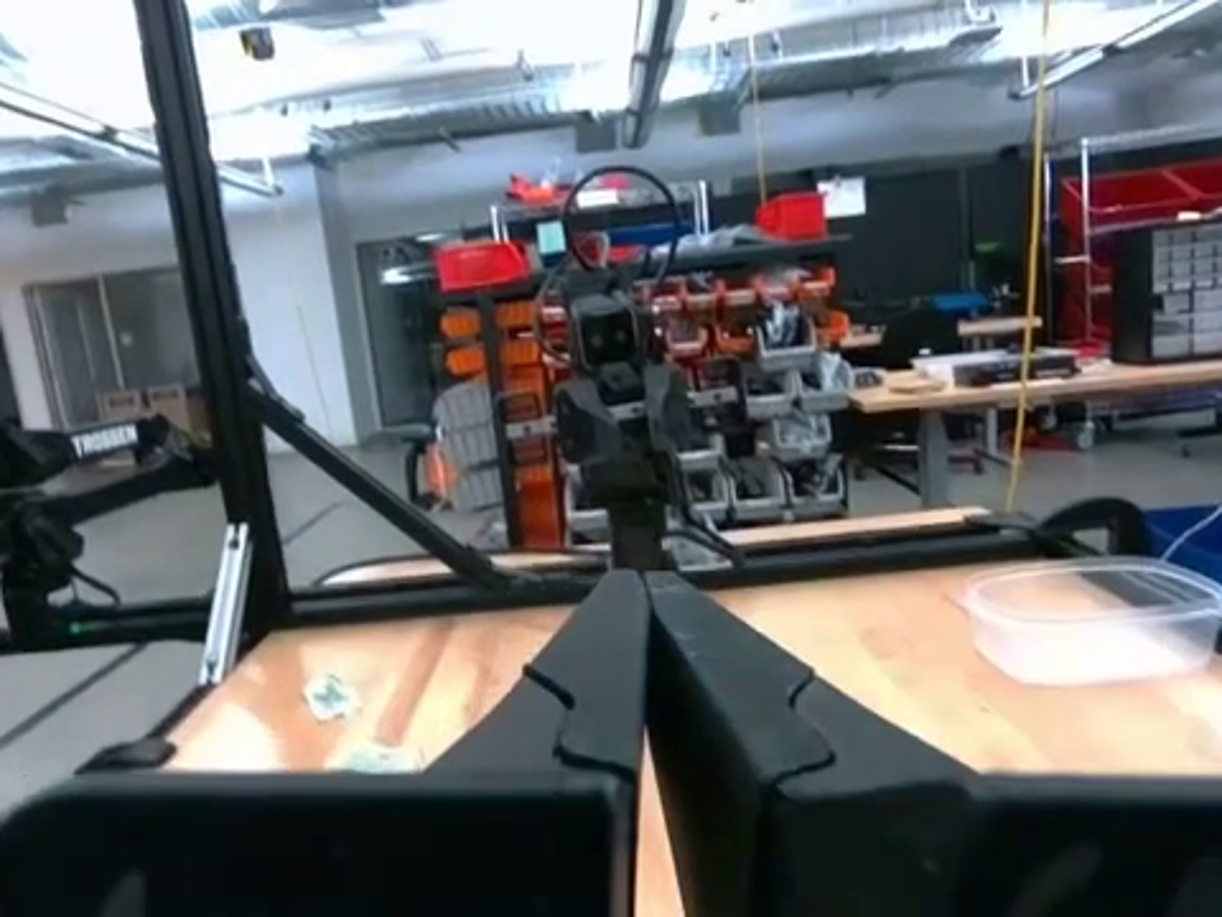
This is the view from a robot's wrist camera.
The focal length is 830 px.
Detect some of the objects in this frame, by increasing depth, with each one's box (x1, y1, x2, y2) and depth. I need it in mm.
1. small crumpled wrapper: [336, 744, 423, 774], 523 mm
2. small crumpled wrapper: [303, 672, 362, 723], 620 mm
3. red plastic bin: [754, 191, 827, 242], 2210 mm
4. orange storage bin: [817, 311, 853, 344], 2263 mm
5. red plastic bin: [435, 242, 530, 293], 2703 mm
6. orange storage bin: [496, 301, 540, 331], 2743 mm
7. orange storage bin: [440, 308, 481, 341], 2900 mm
8. red plastic bin: [1059, 171, 1199, 237], 3463 mm

